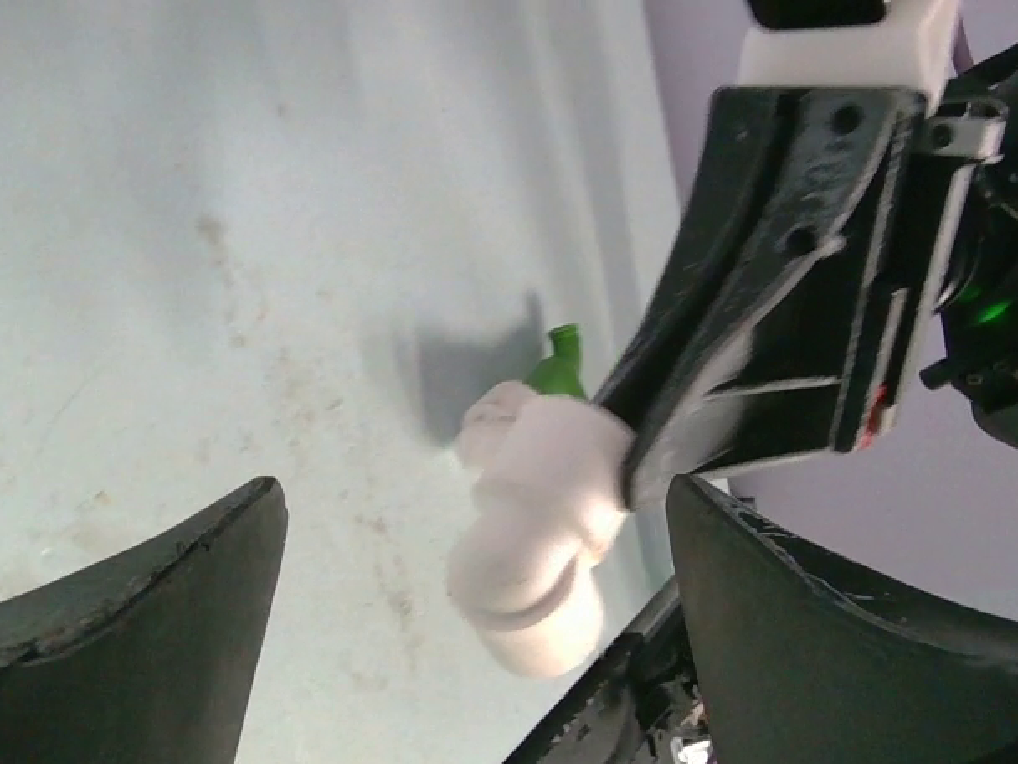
Question: In the OpenGL convention, where the camera looks down the negative z axis, which object has a z value nearer to zero, the green tap or the white fitting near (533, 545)?
Answer: the white fitting

Question: Taking the top-left corner as the origin, which would have the minimum y pixel coordinate, the green tap or the white fitting?
Answer: the green tap

